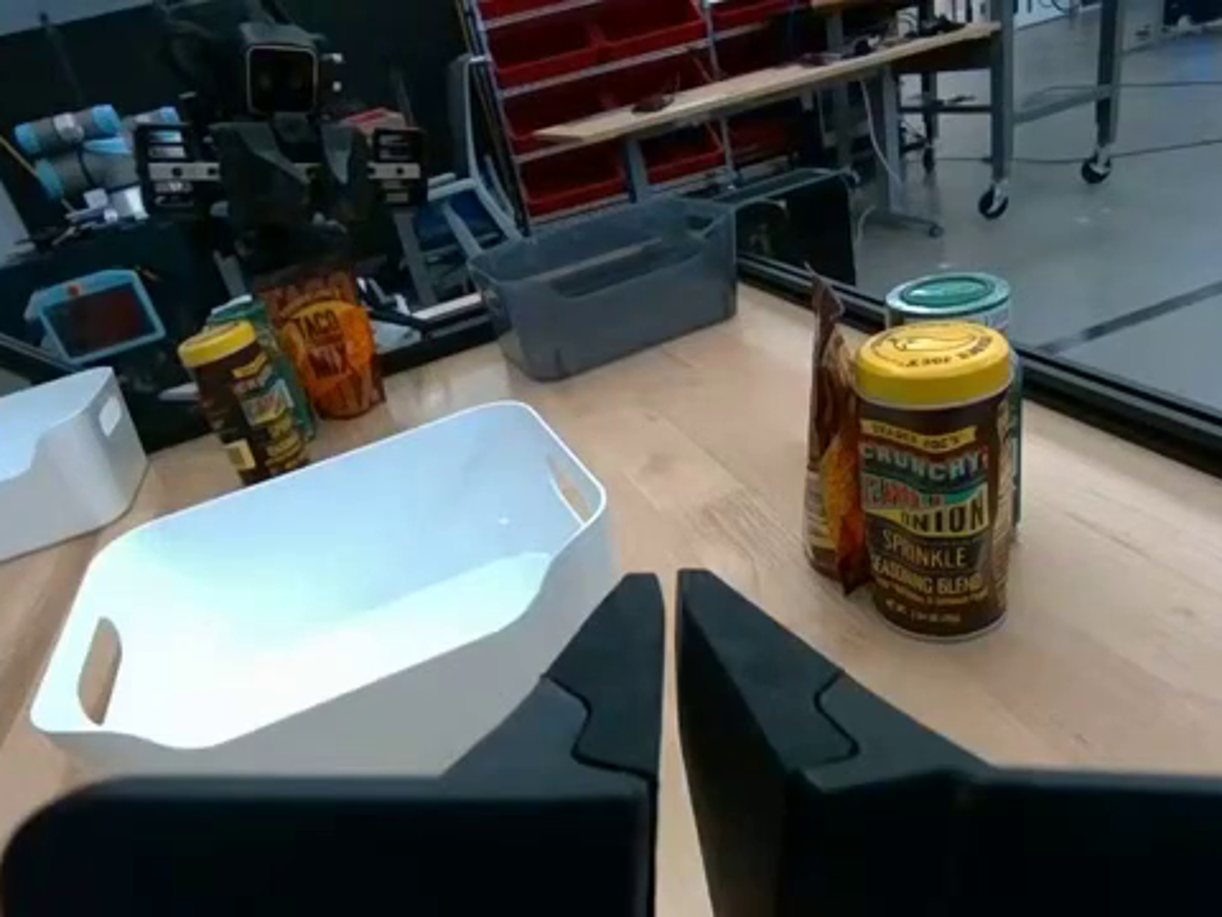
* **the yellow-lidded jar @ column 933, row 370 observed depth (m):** 0.258
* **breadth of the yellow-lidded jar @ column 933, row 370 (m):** 0.049
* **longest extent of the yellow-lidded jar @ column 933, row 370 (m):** 0.114
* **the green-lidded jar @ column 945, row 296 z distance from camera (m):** 0.311
